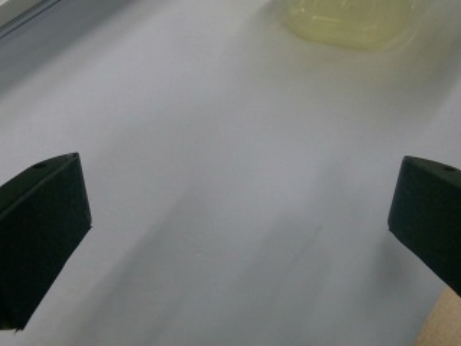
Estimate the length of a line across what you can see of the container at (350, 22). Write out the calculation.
True size ≈ 6.6 cm
Edge pixels: (287, 25), (409, 25)
Size in pixels = 409 - 287 = 122 px
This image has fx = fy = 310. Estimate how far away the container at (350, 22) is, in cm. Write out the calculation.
Distance from the camera = focal length × true size / size in pixels = 310 × 6.6 / 122 = 16.8 cm
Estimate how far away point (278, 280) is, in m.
0.114
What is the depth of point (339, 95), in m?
0.151
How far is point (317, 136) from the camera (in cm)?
14.1
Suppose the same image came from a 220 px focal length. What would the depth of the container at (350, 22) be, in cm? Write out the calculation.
Distance from the camera = focal length × true size / size in pixels = 220 × 6.6 / 122 = 11.9 cm
